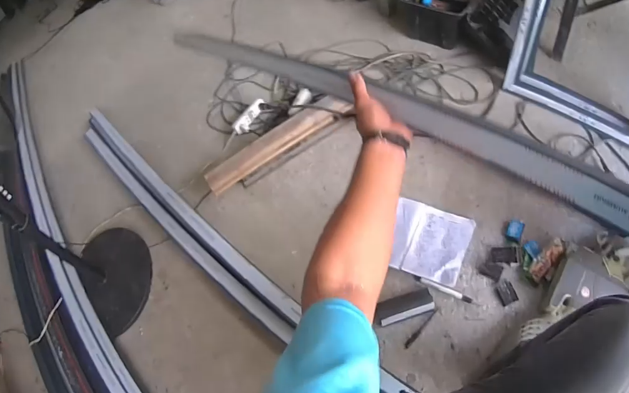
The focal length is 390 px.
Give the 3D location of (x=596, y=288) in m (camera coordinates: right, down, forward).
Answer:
(0.683, 0.227, 0.736)

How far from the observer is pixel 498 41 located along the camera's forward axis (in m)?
1.158

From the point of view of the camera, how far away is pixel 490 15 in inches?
47.96

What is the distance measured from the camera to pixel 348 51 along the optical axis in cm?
140.5

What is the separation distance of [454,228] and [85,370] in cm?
114.5

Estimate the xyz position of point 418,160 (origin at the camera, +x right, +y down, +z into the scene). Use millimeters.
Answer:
(307, -107, 1110)

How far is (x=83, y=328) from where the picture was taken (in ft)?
3.199

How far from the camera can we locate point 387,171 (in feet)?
1.626

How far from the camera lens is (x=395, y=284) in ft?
2.993

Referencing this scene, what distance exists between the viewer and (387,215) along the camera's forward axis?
0.472 m

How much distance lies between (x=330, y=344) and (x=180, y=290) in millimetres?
877

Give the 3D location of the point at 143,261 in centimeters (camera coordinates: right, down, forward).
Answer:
(-52.5, 18.9, 107.5)

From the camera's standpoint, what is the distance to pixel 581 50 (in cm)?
119.4

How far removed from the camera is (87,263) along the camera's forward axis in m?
1.073

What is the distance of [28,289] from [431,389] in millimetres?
1356
